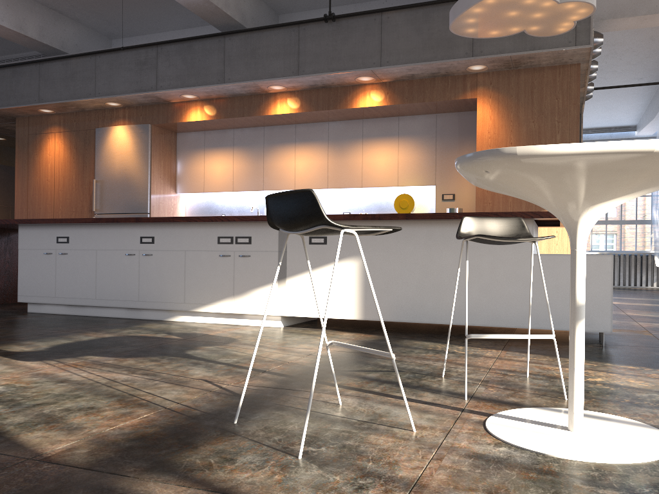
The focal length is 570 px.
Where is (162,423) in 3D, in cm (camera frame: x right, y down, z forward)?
(-69, 59, 205)

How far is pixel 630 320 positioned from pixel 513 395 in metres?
4.03

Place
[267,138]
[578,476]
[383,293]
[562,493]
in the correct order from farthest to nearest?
[267,138] → [383,293] → [578,476] → [562,493]

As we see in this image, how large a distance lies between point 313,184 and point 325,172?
0.23m

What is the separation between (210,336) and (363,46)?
3.79m

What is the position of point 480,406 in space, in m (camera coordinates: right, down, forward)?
(0.52, 0.61, 2.35)

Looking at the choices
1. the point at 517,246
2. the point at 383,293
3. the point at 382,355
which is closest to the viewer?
the point at 382,355

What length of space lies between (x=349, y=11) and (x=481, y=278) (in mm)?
4816

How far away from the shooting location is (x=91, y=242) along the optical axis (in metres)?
5.59

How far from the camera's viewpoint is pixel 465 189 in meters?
7.00

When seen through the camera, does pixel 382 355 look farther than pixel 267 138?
No

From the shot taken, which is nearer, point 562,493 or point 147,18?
point 562,493

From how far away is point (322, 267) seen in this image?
15.6 feet

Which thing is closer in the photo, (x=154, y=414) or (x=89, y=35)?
(x=154, y=414)

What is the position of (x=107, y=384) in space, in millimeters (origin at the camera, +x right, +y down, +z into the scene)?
(-1150, 584, 2665)

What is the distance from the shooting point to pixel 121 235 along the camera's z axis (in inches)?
215

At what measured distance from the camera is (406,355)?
3.59m

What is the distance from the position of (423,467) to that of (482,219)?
1.54 meters

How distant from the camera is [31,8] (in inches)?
296

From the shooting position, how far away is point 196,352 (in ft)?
11.8

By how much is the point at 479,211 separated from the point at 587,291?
247 cm

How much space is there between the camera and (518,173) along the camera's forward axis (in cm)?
179

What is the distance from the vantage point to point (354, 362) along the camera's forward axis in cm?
332
